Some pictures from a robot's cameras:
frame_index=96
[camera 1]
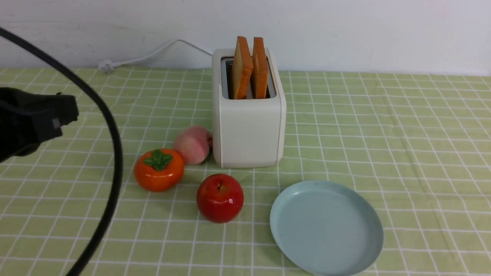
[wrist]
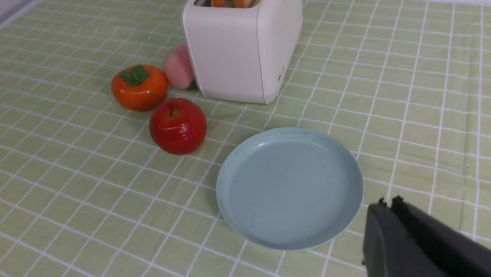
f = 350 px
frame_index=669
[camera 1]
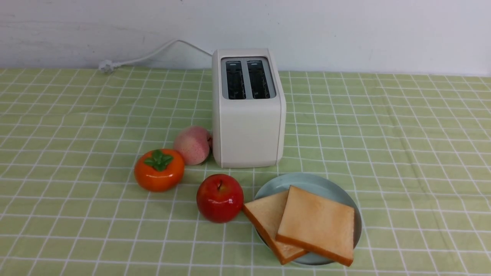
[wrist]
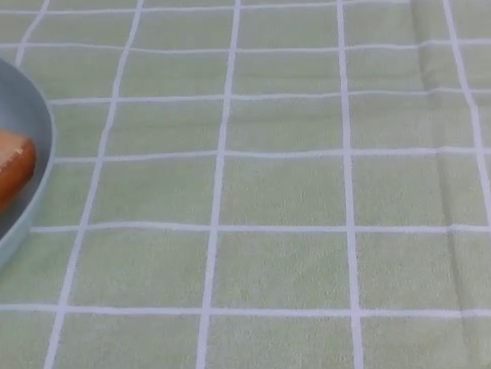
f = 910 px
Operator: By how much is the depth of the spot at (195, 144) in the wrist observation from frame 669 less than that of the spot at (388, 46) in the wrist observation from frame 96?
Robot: 270 mm
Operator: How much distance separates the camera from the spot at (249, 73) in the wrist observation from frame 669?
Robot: 397 mm
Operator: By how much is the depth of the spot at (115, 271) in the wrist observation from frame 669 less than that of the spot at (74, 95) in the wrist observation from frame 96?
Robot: 368 mm
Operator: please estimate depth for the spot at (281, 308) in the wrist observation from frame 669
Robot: 291 mm
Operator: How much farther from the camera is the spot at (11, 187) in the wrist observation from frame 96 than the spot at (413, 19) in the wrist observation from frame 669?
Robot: 119 mm
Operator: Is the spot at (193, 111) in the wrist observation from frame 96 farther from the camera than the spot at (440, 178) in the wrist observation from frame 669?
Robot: yes
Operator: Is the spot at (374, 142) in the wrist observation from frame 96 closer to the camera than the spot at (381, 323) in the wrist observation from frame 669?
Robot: no
